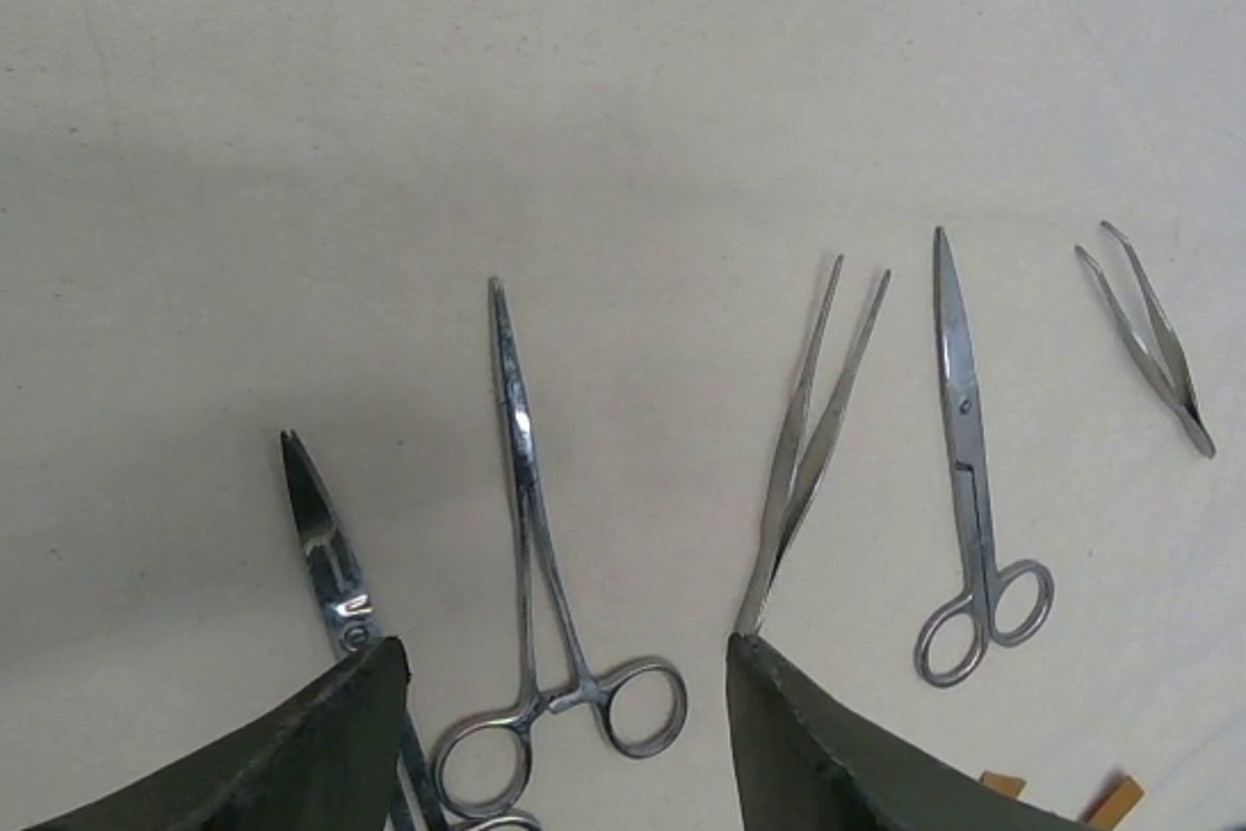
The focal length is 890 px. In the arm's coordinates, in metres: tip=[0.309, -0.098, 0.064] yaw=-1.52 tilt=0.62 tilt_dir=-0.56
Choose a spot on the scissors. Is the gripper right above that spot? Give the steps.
Scissors: at (984, 583)
Spot straight below the gripper: (483, 535)
Offset right in the image ≈ 0.152 m
Offset up in the image ≈ -0.040 m
Image right, in the arm's axes = (cos(yaw), sin(yaw)) = (cos(-1.52), sin(-1.52)) = (0.051, -0.999)
Image up, in the arm's axes = (-sin(yaw), cos(yaw)) = (0.999, 0.051)
Move = offset right × image right + offset up × image up = 0.152 × (0.051, -0.999) + (-0.040) × (0.999, 0.051) = (-0.032, -0.154) m
New position = tip + move = (0.309, -0.098) + (-0.032, -0.154) = (0.277, -0.252) m
Distance to move = √((-0.032)² + (-0.154)²) = 0.157 m
Lined up (within 0.02 m)? 0.157 ≥ 0.02, so no
